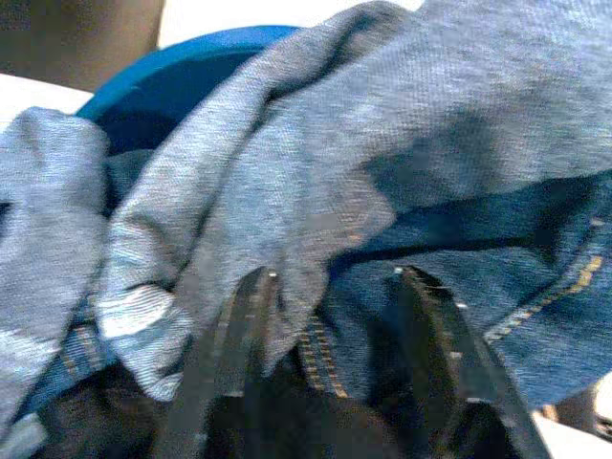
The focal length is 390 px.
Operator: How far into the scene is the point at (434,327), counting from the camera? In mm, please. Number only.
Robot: 83
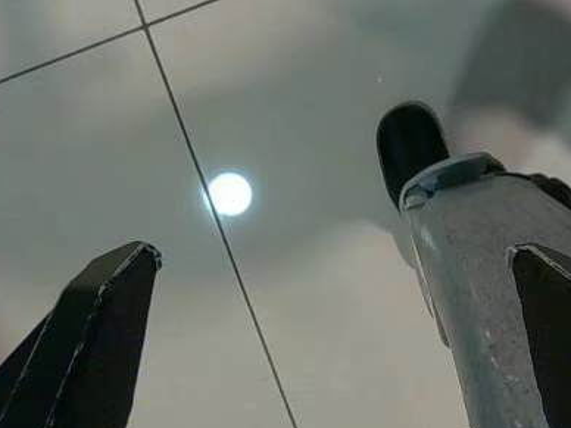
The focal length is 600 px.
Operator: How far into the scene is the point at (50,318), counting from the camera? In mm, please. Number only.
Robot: 85
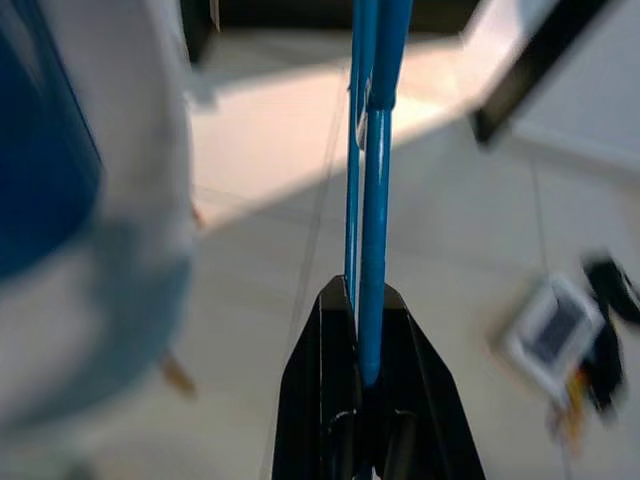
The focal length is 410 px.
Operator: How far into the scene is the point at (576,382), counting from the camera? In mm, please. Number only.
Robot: 866
